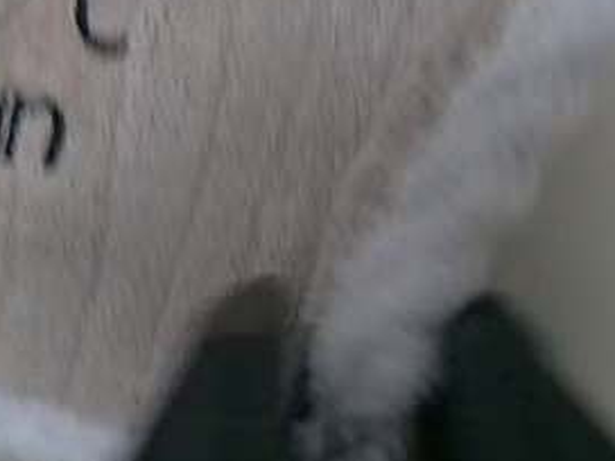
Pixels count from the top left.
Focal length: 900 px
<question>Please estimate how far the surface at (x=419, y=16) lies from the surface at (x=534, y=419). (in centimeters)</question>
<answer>4 centimeters</answer>
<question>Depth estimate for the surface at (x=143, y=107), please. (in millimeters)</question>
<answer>Maybe 114 millimeters.</answer>
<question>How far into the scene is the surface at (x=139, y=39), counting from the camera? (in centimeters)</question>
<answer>Around 12 centimeters.</answer>
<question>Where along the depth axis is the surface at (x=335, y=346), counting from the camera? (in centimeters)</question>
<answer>Around 8 centimeters.</answer>
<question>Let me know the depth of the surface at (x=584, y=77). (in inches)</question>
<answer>3 inches.</answer>
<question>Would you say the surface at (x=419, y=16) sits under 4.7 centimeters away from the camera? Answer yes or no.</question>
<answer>No</answer>
